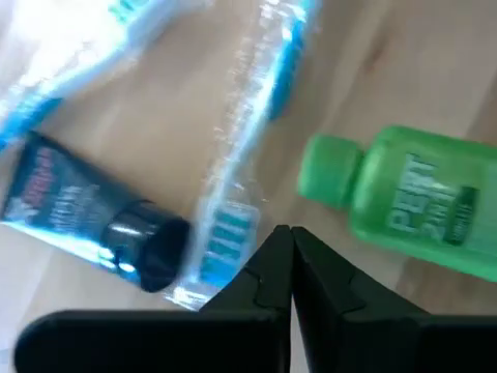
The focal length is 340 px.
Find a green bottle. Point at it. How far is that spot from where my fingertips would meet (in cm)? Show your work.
Where the fingertips would meet: pixel (290, 247), depth ≈ 11.0 cm
Green bottle: pixel (476, 206), depth ≈ 9.2 cm
Ahead = object depth − fingertip depth = 9.2 − 11.0 = -1.8 cm
Right of the fingertips ≈ 5.0 cm
Down from the fingertips ≈ -1.4 cm
Total distance = √(ahead² + right² + down²) = √((-1.8)² + 5.0² + (-1.4)²) = 5.5 cm
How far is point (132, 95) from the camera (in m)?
0.15
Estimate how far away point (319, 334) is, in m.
0.07
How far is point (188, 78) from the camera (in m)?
0.14
